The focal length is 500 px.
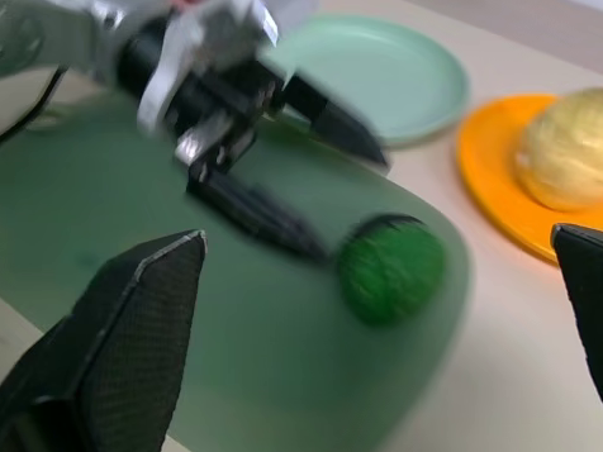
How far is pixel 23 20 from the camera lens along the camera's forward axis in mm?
221

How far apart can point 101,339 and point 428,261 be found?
0.665 feet

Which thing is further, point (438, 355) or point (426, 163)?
point (426, 163)

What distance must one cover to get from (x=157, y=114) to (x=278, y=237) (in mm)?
83

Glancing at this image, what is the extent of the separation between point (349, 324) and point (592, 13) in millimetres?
577

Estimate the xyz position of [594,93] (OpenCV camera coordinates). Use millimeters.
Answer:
(183, -83, 296)

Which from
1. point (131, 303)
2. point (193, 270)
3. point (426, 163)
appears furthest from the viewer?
point (426, 163)

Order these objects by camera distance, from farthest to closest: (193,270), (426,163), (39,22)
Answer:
(426,163), (39,22), (193,270)

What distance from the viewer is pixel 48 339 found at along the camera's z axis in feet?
0.213

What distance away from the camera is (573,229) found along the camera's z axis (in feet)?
0.297

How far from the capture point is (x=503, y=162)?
36.4 cm

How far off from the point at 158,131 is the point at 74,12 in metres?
0.064

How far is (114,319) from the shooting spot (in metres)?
0.066

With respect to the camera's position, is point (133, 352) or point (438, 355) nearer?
point (133, 352)

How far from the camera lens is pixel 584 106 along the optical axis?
0.295 m

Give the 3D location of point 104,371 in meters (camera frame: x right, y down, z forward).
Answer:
(-0.024, 0.018, 0.063)

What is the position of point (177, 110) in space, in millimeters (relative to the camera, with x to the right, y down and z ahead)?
(-59, -56, 243)

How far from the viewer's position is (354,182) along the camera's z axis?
0.340 m

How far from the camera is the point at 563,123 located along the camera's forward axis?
30.1 cm

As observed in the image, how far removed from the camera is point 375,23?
473 millimetres

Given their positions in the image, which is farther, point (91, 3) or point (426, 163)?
point (426, 163)

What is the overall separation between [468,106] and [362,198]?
16.2 cm

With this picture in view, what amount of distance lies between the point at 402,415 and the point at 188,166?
0.157 meters
